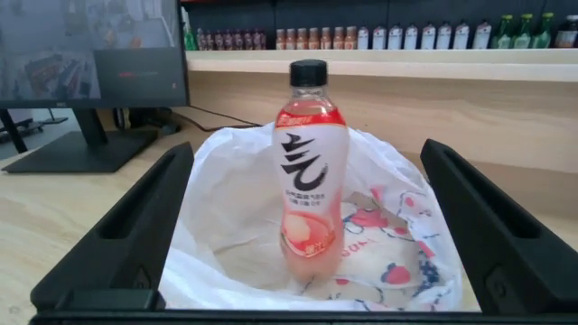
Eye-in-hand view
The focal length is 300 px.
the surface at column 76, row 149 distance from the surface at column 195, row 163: 485mm
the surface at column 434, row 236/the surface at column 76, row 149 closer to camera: the surface at column 434, row 236
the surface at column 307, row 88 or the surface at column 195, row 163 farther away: the surface at column 195, row 163
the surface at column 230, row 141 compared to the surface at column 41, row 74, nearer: the surface at column 230, row 141
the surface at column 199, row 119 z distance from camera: 694mm
